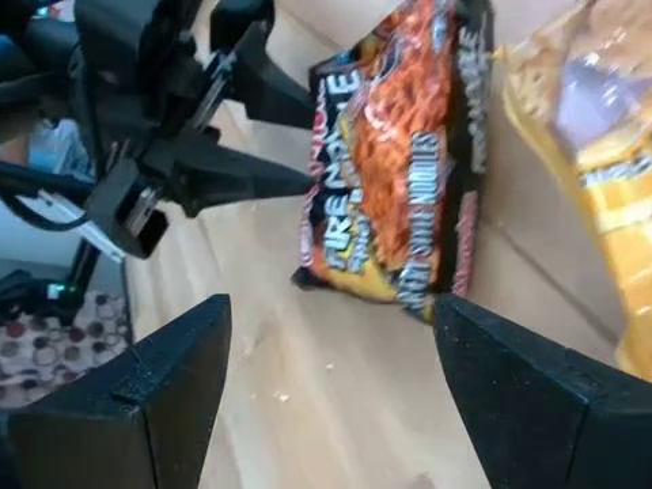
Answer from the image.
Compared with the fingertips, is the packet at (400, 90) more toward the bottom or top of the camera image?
The packet at (400, 90) is closer to the top edge than the fingertips.
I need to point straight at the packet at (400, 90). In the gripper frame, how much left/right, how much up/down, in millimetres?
Move 29 millimetres to the right and 51 millimetres up.
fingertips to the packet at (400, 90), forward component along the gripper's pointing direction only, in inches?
Something like 3.5 inches.
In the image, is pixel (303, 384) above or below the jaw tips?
Pixel (303, 384) appears below the jaw tips in the image.
